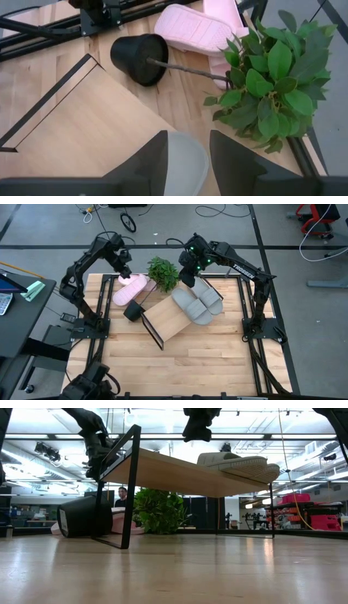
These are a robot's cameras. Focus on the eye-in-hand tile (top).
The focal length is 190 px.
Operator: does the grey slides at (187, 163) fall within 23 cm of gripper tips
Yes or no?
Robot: Yes
